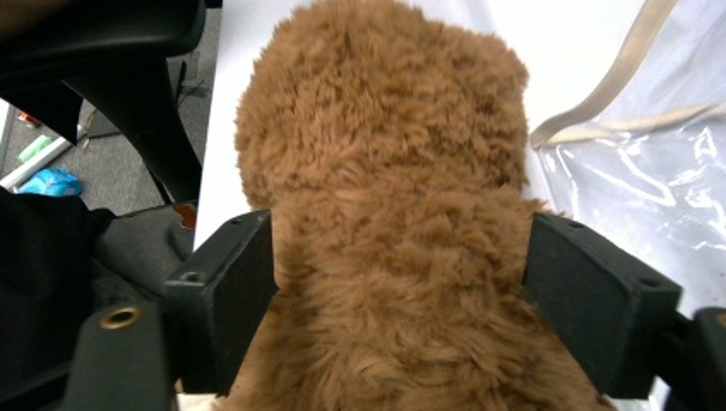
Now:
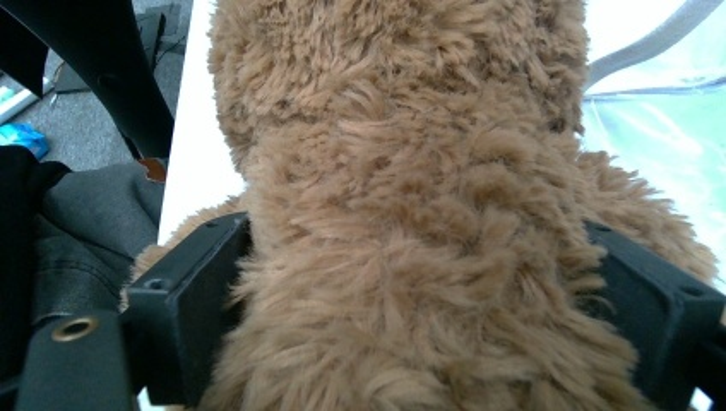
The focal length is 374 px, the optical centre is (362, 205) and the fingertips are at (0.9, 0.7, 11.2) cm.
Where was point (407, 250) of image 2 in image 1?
[382, 280]
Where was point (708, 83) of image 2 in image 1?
[636, 135]
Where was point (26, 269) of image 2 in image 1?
[85, 305]
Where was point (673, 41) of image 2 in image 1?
[605, 105]
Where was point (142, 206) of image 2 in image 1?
[177, 252]
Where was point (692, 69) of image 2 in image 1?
[623, 122]
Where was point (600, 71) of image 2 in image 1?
[552, 128]
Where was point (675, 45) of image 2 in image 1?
[607, 107]
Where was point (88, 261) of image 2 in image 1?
[134, 298]
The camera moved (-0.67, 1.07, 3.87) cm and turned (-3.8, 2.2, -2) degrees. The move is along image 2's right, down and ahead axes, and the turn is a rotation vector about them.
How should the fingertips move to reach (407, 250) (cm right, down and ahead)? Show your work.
Match in image 1: (382, 280)
Lens distortion: small
Corrected for the turn = (382, 280) rotated by (3.8, -2.2, 2) degrees = (365, 255)
Disparity in x = 365 - 407 = -42 px
Pixels from centre = 365 - 362 = 3 px
Depth = (focal length * move right - pixels from centre * move ahead) / disparity = (374 * (-0.67) - 3 * 3.87) / (-42) = (-250.58 - 11.61) / (-42) = -262.19 / (-42) = 6.2 cm
Right of the camera = (x - centre x) * depth / focal length = (407 - 362) * 6.2 / 374 = 0.7 cm
Down from the camera = (y - centre y) * depth / focal length = (250 - 205) * 6.2 / 374 = 0.7 cm
Offset = (right, down, depth) - fingertips = (0.7, 0.7, 6.2) - (0.9, 0.7, 11.2) = (-0.2, 0.0, -5.0) cm
Between the fingers? maybe
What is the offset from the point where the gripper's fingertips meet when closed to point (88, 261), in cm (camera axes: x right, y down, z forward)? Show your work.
Match in image 1: (134, 298)
Lens distortion: small
Corrected for the turn = (134, 298) rotated by (3.8, -2.2, 2) degrees = (114, 266)
Disparity in x = 114 - 88 = 26 px
Pixels from centre = 114 - 362 = -248 px
Depth = (focal length * move right - pixels from centre * move ahead) / disparity = (374 * (-0.67) - (-248) * 3.87) / 26 = (-250.58 - (-959.76)) / 26 = 709.18 / 26 = 27.3 cm
Right of the camera ≈ -20.3 cm
Down from the camera ≈ 4.1 cm
Offset = (right, down, depth) - fingertips = (-20.3, 4.1, 27.3) - (0.9, 0.7, 11.2) = (-21.2, 3.4, 16.1) cm
Between the fingers? no
